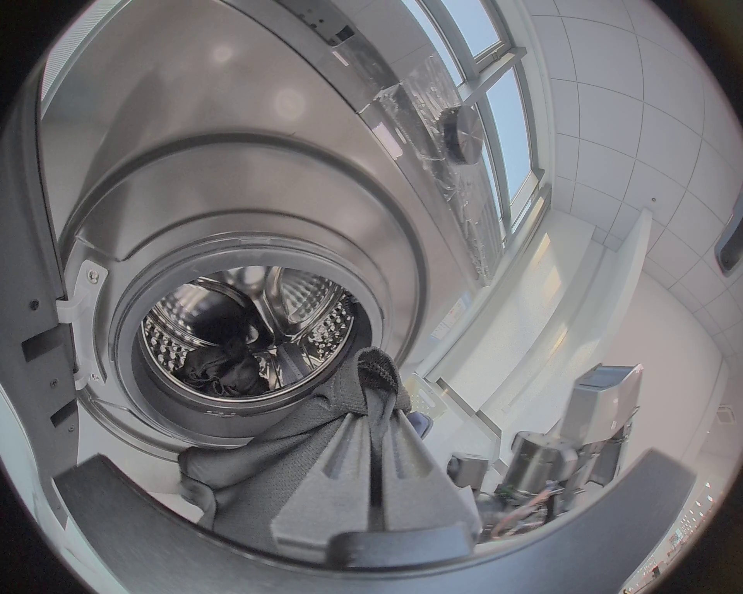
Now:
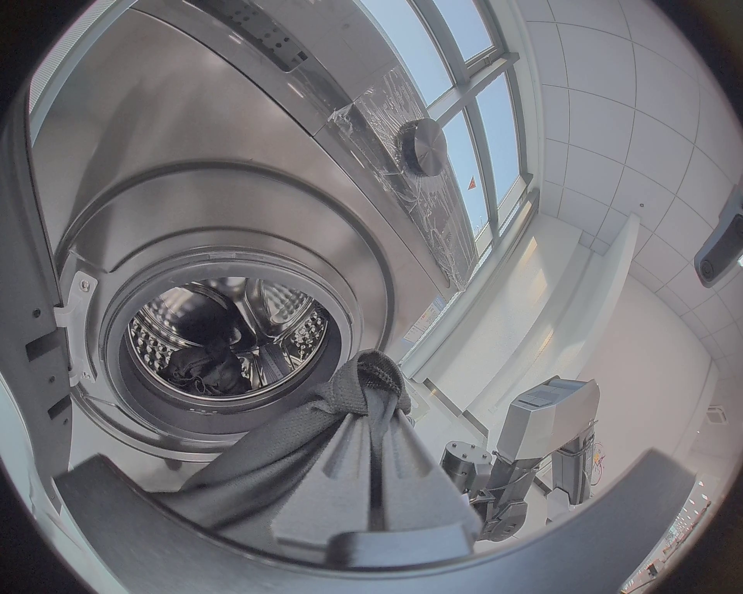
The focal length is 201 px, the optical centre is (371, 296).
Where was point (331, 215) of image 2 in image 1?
[371, 201]
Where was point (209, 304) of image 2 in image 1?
[226, 303]
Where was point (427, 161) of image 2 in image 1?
[467, 149]
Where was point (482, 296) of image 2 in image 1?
[495, 293]
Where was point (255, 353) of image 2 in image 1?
[273, 352]
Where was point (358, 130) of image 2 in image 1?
[403, 112]
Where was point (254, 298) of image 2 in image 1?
[272, 296]
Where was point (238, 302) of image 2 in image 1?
[256, 300]
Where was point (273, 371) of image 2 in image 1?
[292, 371]
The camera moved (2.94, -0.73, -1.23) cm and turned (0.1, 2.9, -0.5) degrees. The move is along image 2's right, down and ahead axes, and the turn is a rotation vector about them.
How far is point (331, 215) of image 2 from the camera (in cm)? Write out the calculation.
In image 1: (371, 201)
Lens distortion: small
Corrected for the turn = (371, 201) rotated by (-0.1, -2.9, 0.5) degrees = (362, 201)
Shift in x = 362 - 331 = 31 px
Pixels from centre = 362 - 371 = -9 px
Depth = (focal length · move right - pixels from centre · move ahead) / shift = (201 · 2.94 - (-9) · (-1.23)) / 31 = (590.94 - 11.07) / 31 = 579.87 / 31 = 18.7 cm
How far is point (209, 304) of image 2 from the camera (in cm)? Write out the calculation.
In image 1: (226, 303)
Lens distortion: too large to triangulate
Depth ≈ 39.9 cm
